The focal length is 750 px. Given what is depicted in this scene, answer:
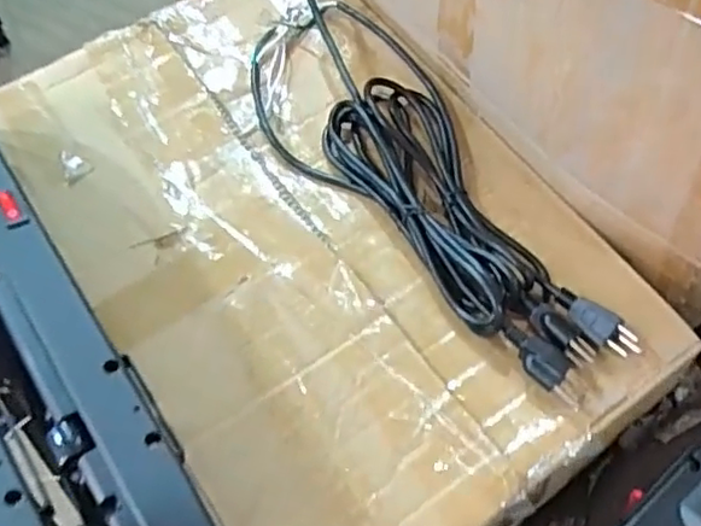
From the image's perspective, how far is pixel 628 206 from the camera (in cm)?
52.6

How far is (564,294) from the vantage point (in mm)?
526

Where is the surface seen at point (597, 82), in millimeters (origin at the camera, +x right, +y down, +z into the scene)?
(161, -118, 477)

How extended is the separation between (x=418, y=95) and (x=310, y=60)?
110mm

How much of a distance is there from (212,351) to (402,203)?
0.175 meters

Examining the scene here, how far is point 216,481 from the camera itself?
0.502 m

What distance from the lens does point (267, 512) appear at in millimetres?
488

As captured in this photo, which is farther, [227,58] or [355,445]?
[227,58]

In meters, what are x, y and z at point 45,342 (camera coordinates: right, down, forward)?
(-0.165, 0.044, 0.435)

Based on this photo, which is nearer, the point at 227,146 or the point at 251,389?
the point at 251,389

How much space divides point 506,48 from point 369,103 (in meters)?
0.126

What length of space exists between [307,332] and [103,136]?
25.5 cm

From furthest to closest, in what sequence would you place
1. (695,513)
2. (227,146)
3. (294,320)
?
(227,146)
(294,320)
(695,513)

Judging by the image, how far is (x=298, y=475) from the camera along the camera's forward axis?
0.495m

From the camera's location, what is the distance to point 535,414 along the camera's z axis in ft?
1.633

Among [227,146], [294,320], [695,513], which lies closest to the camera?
[695,513]

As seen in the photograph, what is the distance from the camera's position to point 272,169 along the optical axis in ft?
2.080

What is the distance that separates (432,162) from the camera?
1.979ft

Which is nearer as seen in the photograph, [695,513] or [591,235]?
[695,513]

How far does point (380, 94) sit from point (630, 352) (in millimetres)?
300

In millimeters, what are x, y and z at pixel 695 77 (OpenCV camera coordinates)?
(200, -108, 418)

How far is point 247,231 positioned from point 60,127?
193mm

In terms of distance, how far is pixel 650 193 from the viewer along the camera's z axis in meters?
0.500
